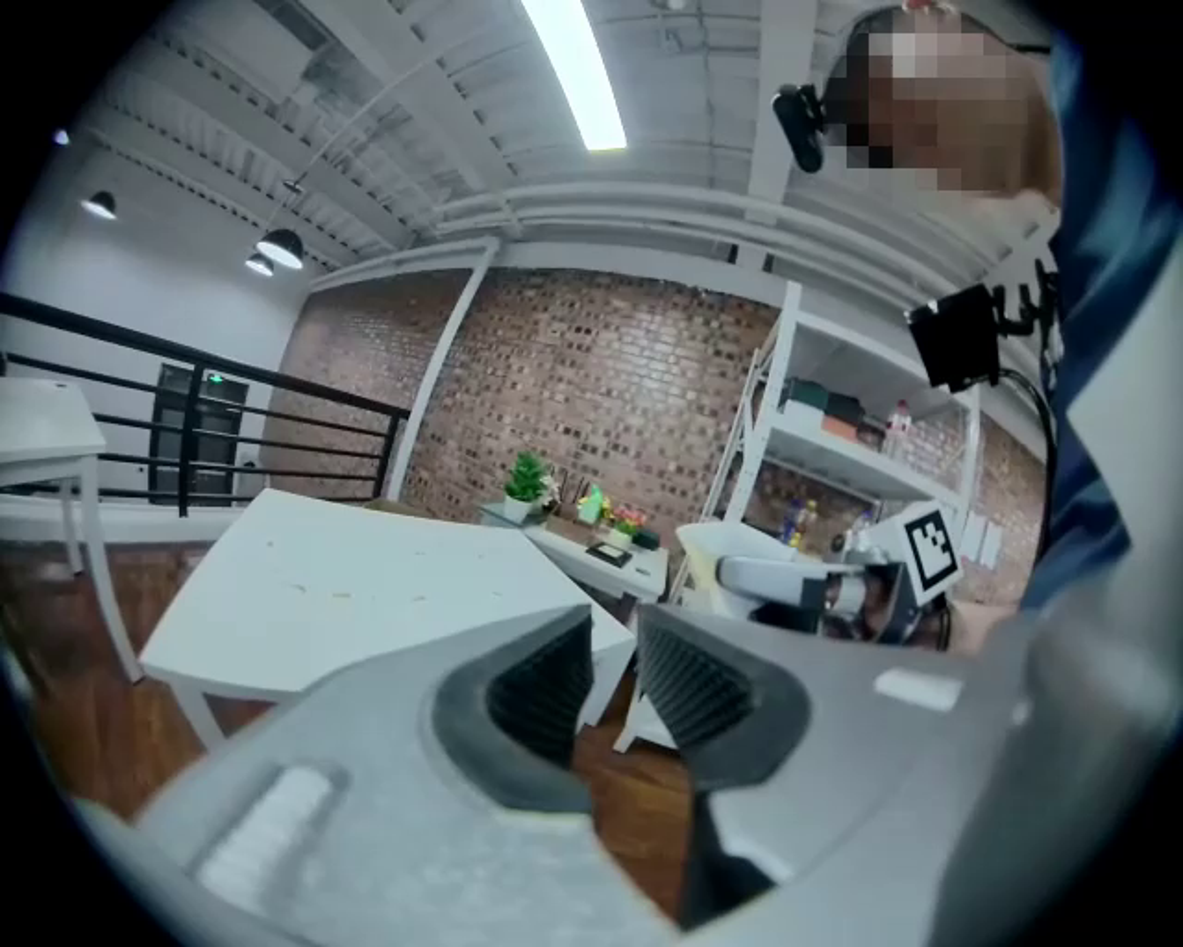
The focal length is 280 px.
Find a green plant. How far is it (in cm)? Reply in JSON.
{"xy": [527, 474], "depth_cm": 101.9}
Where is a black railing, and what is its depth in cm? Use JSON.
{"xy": [392, 413], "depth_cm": 178.8}
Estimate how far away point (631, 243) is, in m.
1.74
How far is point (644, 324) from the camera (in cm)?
162.9
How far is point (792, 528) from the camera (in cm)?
103.0
